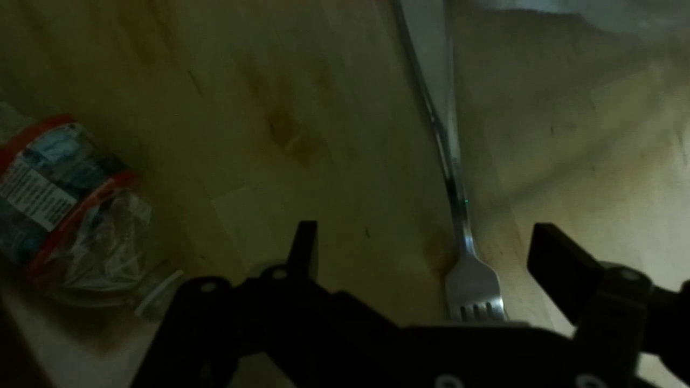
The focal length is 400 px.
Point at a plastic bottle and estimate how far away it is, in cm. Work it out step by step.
Position in the image: (75, 213)
Edge pixels: (25, 271), (123, 163)
Size in pixels = sqrt((123 - 25)**2 + (271 - 163)**2) = 146 px
Physical size ~ 6.4 cm
Distance = focal length * physical size / size in pixels = 400 * 6.4 / 146 = 17.5 cm
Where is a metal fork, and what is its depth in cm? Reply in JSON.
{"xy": [473, 290], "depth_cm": 19.6}
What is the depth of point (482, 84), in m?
0.18
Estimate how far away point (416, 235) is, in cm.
19.7
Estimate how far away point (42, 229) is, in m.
0.17
